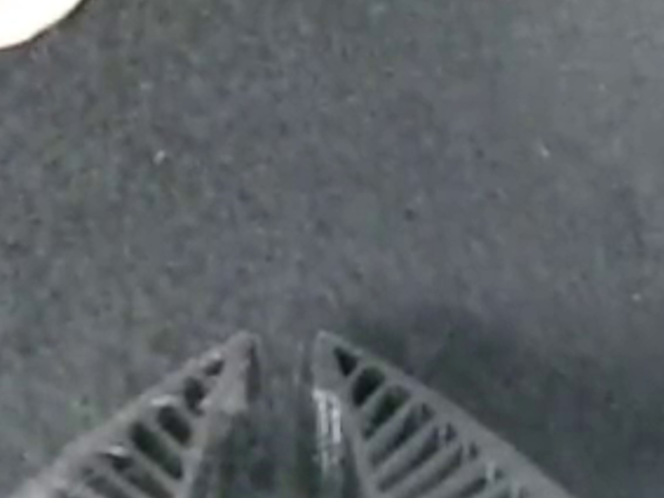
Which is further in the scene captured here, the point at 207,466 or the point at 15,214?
the point at 15,214

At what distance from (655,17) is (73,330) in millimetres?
91

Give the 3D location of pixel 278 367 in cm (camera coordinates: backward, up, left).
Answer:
(-13.7, -1.5, 0.7)

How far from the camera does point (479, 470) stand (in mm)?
103

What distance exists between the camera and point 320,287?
0.139 m

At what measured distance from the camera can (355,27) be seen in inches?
5.78

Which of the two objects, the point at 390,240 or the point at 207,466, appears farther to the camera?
the point at 390,240

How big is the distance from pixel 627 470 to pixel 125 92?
0.270ft

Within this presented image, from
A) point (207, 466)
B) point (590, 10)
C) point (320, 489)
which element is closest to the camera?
point (207, 466)

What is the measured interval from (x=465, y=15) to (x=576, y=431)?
59mm

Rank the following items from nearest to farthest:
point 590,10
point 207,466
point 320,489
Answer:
point 207,466 < point 320,489 < point 590,10

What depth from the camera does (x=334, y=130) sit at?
0.471 feet

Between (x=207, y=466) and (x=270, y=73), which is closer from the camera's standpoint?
(x=207, y=466)

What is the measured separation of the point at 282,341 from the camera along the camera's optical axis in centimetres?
13.7

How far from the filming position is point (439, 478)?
0.104m

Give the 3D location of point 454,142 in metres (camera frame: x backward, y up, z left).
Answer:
(-0.144, 0.015, -0.017)

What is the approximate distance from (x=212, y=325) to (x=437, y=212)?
0.033 metres

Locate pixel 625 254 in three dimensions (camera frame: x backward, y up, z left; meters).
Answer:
(-0.143, -0.001, -0.040)

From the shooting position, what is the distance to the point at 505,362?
0.139 meters

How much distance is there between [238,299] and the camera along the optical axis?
0.453ft

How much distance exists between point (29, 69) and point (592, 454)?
8.9 centimetres

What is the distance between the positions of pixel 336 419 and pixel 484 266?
0.035 m

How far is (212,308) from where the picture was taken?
0.451 feet
